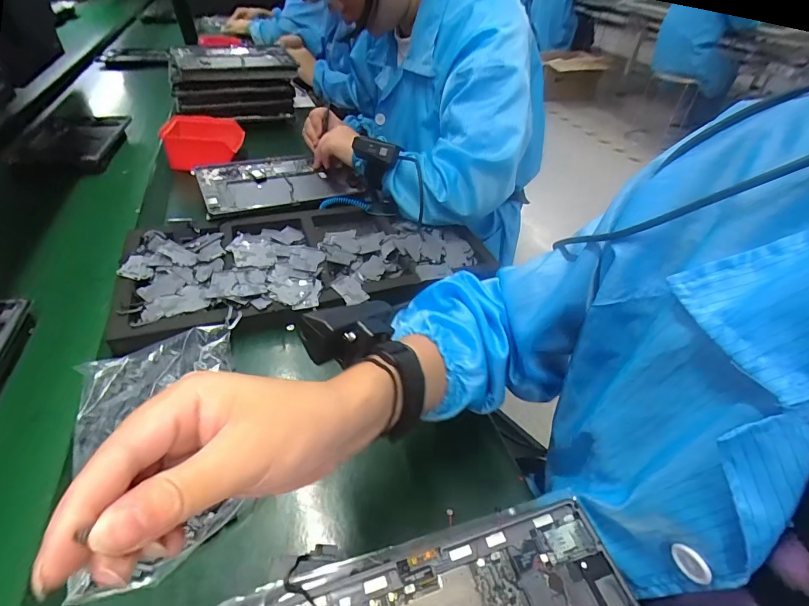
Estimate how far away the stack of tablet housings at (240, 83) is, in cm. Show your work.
Edge pixels: (167, 70), (297, 73)
Physical span ≈ 29.7 cm
Apparent span = √((297 − 167)² + (73 − 70)²) = 130 px
Focal length ≈ 400 px
Depth = focal length × physical span / apparent span = 400 × 29.7 / 130 = 91.4 cm
